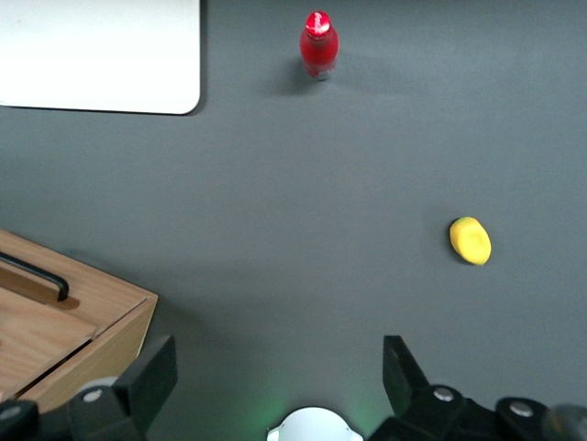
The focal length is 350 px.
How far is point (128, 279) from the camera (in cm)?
66.4
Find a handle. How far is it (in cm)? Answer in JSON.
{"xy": [61, 294], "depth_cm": 54.5}
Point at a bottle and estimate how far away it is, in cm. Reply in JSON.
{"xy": [318, 40], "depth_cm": 40.6}
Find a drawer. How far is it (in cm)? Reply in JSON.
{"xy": [60, 344], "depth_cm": 45.0}
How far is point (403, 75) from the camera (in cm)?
56.8
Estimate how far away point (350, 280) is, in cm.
63.7
